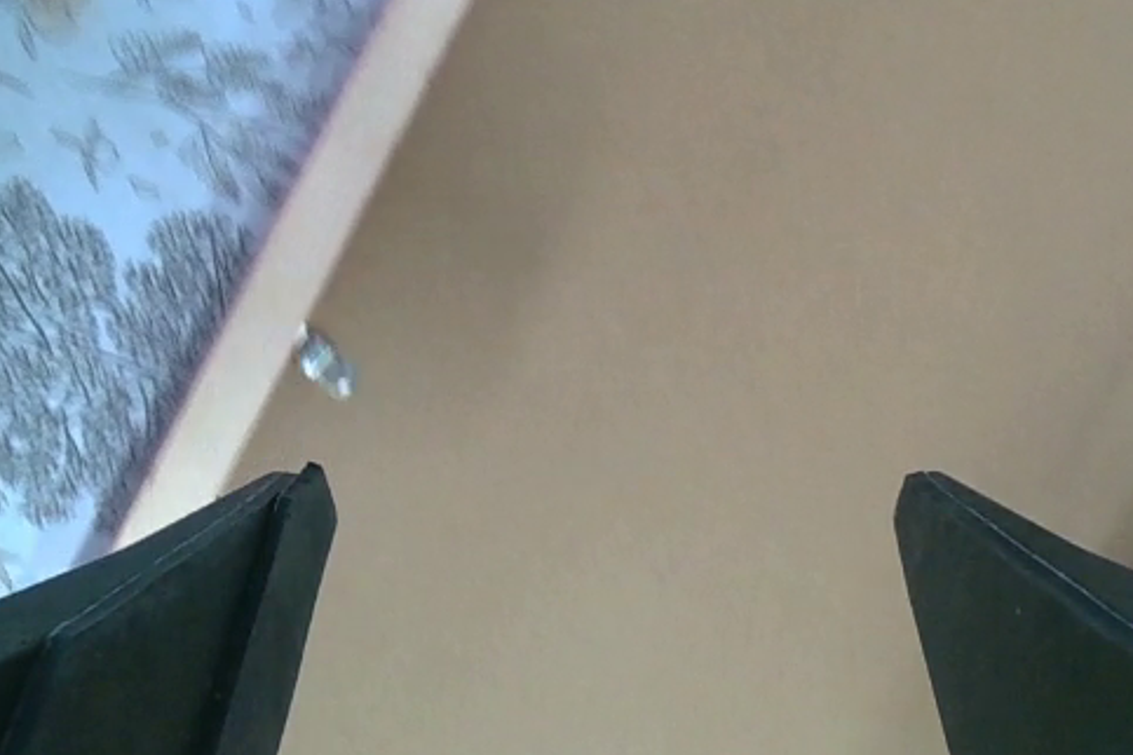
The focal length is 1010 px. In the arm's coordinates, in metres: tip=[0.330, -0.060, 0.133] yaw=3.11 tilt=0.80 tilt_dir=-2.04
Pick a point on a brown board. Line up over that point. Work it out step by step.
Brown board: at (906, 50)
Spot straight below the gripper: (425, 356)
Error right in the image ≈ 0.146 m
Error up in the image ≈ 0.084 m
Image right, in the arm's axes = (cos(yaw), sin(yaw)) = (cos(3.11), sin(3.11)) = (-1.000, 0.032)
Image up, in the arm's axes = (-sin(yaw), cos(yaw)) = (-0.032, -1.000)
Move = error right × image right + error up × image up = 0.146 × (-1.000, 0.032) + 0.084 × (-0.032, -1.000) = (-0.149, -0.079) m
Goal = tip + move = (0.330, -0.060) + (-0.149, -0.079) = (0.181, -0.139) m
Distance to move = √((-0.149)² + (-0.079)²) = 0.169 m
Lined up before moving (within 0.02 m)? 0.169 ≥ 0.02, so no
